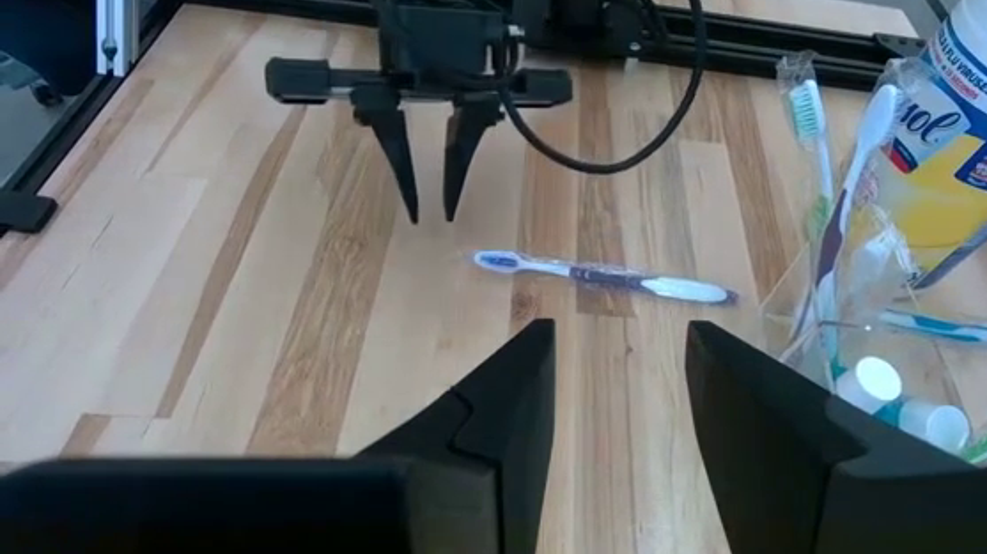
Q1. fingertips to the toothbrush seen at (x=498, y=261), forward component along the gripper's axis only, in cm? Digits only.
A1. 27.0

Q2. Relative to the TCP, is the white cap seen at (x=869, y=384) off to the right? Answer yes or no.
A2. Yes

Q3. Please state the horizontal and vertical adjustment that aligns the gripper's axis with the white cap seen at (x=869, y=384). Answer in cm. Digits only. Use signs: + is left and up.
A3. (-13.4, -10.3)

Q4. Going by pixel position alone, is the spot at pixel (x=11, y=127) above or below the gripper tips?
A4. Above

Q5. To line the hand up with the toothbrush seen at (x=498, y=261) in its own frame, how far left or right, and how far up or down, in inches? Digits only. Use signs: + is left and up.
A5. (2.2, -3.7)

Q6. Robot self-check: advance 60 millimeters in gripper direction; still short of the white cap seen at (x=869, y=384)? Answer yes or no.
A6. Yes

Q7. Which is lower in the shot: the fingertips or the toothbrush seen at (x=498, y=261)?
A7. The fingertips

